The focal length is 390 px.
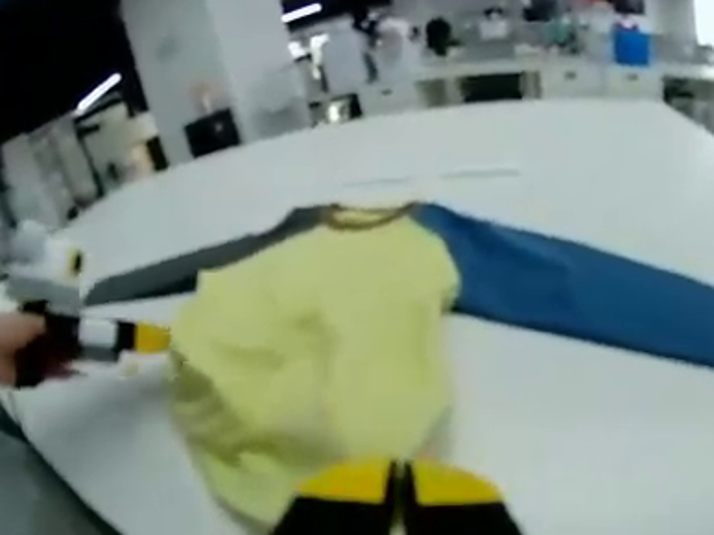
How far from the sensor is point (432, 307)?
29.6 centimetres

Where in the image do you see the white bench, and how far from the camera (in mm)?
(652, 447), 153 mm

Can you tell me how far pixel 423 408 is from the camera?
206 millimetres

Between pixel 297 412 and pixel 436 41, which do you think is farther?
pixel 436 41

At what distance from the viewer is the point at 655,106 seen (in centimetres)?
76.5

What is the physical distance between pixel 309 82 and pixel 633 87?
2.261m

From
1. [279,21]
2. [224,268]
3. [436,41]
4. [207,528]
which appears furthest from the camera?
[436,41]

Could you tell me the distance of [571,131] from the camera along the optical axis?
658mm

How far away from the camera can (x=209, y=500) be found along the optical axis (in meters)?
0.206

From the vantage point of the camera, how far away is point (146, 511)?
0.667 ft

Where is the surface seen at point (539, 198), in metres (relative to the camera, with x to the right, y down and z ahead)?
(0.227, -0.088, 0.440)

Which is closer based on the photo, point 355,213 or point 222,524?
point 222,524

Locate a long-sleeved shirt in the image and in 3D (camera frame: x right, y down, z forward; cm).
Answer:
(320,355), at (-2.6, 6.2, 26.7)

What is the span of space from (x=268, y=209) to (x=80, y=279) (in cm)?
38.3

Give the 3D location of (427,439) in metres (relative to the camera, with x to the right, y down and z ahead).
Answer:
(0.040, 0.101, 0.208)

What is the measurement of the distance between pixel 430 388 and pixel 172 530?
19.8 centimetres

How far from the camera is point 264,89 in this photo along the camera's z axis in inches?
111.84

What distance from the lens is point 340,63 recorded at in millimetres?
2424

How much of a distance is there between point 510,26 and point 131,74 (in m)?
5.418
